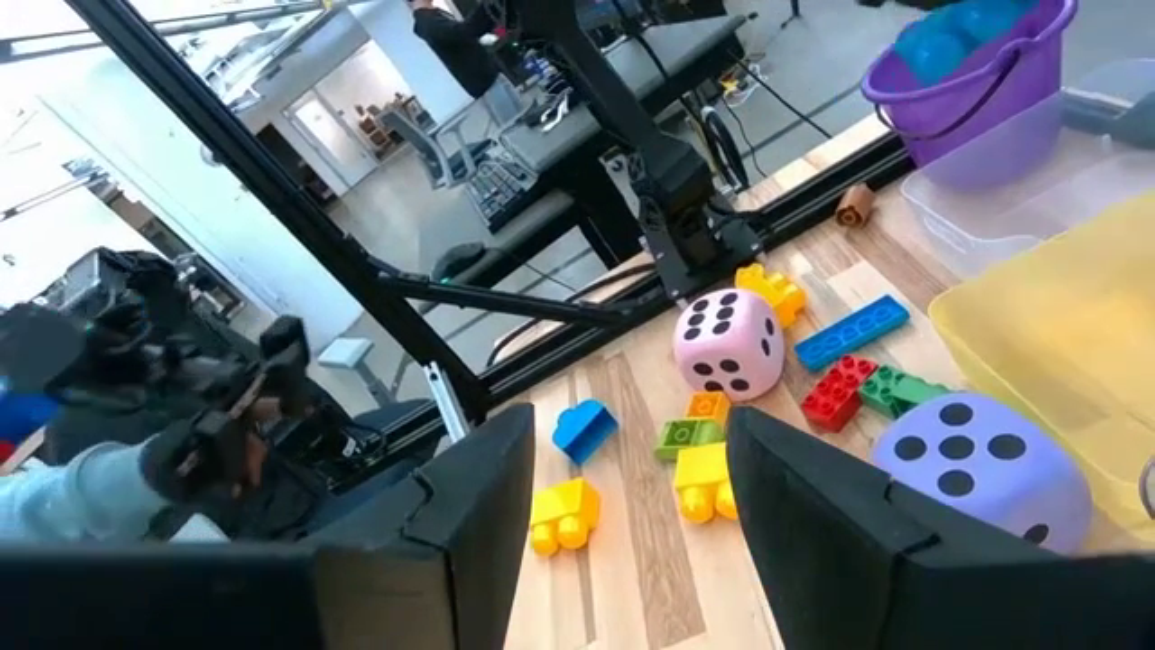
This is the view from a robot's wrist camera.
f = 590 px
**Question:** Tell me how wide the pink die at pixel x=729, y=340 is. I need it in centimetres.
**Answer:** 10.3 centimetres

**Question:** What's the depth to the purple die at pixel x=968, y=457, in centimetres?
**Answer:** 31.6 centimetres

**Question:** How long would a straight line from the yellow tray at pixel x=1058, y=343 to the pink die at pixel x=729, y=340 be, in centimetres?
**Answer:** 23.2 centimetres

